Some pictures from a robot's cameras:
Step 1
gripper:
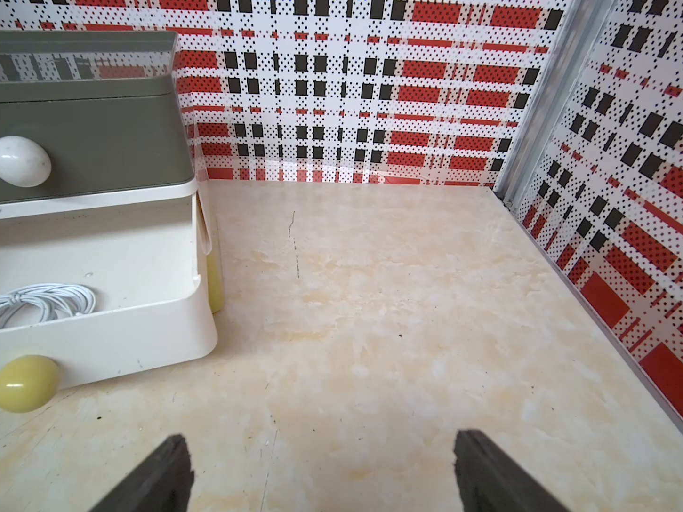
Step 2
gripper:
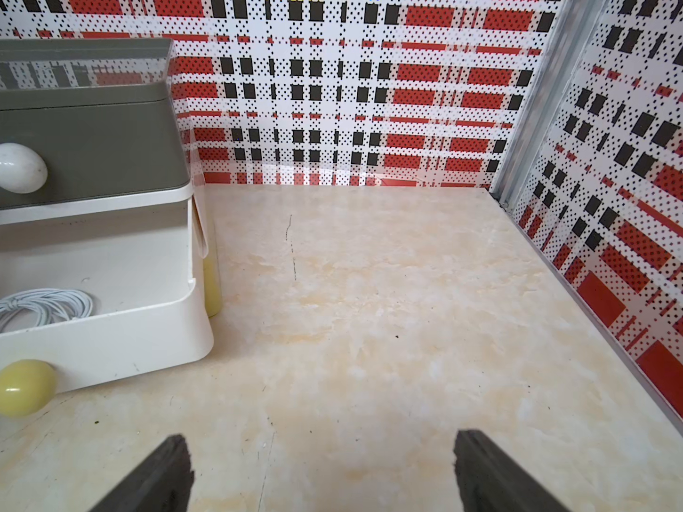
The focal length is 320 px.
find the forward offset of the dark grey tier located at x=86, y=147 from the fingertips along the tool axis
I'd say 17.0 cm.
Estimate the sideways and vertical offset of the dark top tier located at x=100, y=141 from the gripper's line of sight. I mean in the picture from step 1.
15.5 cm to the left and 6.9 cm up, then it's aligned.
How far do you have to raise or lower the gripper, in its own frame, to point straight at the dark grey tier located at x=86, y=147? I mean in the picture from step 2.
Should be 6.5 cm up.
